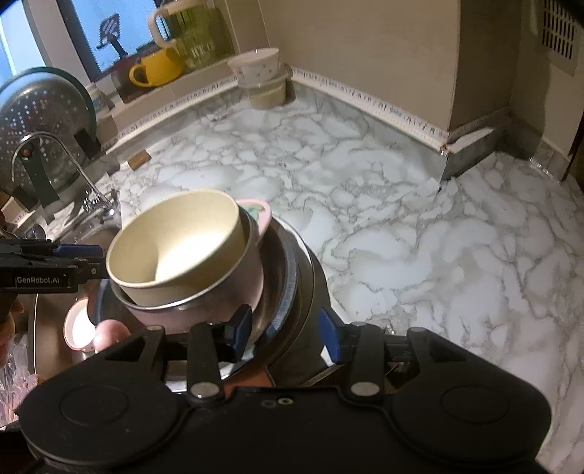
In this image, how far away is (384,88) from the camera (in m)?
0.343

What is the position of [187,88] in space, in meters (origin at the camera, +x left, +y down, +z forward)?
(0.230, -0.372, 0.524)

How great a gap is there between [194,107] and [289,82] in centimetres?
22.8

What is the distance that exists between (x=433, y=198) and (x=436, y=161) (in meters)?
0.053

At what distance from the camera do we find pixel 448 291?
250mm

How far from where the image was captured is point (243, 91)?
589 mm

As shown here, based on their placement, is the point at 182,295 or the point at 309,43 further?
the point at 309,43

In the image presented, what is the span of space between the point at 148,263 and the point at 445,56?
37.8 centimetres

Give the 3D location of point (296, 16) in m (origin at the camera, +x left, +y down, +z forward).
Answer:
(-0.020, -0.447, 0.383)

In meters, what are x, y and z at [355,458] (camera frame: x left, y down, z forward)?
(-0.012, 0.038, 0.037)

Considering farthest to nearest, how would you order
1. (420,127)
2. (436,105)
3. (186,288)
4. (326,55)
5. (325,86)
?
(325,86) > (326,55) > (420,127) > (436,105) > (186,288)

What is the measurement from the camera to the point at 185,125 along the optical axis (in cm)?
57.6

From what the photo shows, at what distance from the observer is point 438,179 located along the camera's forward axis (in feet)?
1.088

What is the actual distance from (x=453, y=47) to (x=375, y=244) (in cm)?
25.8

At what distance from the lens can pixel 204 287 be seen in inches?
6.48

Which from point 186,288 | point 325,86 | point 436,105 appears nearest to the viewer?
point 186,288

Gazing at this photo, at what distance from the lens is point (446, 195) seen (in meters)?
0.325

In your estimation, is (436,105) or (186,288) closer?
(186,288)

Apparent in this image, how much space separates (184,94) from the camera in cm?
53.0

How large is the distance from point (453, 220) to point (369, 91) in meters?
0.244

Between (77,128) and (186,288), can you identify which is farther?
(77,128)

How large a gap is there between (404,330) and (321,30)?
481 millimetres

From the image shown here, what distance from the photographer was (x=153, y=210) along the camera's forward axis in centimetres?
22.8
